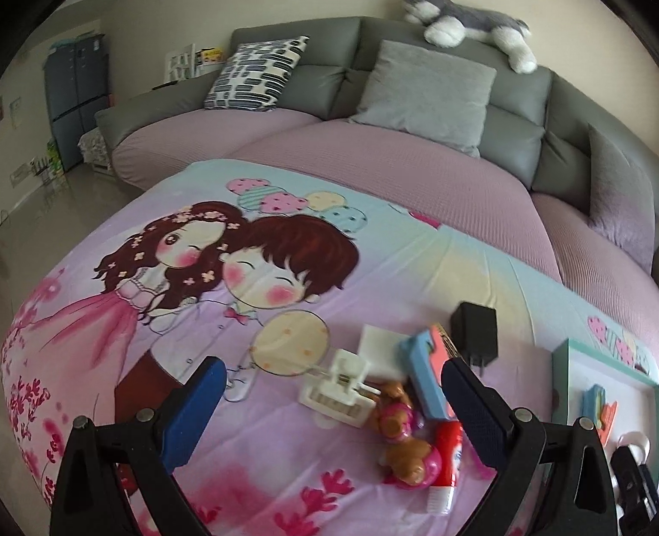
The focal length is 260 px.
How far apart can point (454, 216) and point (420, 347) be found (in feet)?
0.999

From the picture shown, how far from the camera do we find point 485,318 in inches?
8.20

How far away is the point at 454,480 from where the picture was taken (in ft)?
0.401

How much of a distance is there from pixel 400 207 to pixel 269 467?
0.366 metres

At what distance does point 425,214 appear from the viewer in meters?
0.397

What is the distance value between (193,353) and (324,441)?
0.129 m

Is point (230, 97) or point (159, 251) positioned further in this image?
point (230, 97)

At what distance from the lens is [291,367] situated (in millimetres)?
197

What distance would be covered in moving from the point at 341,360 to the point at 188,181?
0.404 m

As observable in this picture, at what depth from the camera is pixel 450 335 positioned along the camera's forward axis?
22.2 centimetres

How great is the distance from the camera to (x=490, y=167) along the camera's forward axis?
633mm

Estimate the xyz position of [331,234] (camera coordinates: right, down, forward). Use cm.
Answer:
(0.2, -4.0, 30.8)

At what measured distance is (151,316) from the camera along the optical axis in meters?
0.210

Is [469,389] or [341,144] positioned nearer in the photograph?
[469,389]

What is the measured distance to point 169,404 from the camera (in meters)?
0.068

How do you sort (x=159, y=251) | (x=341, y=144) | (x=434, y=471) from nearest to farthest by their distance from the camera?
(x=434, y=471)
(x=159, y=251)
(x=341, y=144)

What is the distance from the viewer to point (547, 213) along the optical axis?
0.561 m

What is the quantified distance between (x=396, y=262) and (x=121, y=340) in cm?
29.9

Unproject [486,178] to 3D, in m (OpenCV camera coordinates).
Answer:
(0.384, -0.227, 0.538)

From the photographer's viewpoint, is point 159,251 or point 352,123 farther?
point 352,123

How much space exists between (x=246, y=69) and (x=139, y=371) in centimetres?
108.5

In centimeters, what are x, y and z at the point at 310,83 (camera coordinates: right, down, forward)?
(-7.8, -73.8, 86.3)

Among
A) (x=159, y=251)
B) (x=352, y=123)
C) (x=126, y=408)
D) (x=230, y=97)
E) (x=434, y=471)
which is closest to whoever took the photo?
(x=434, y=471)
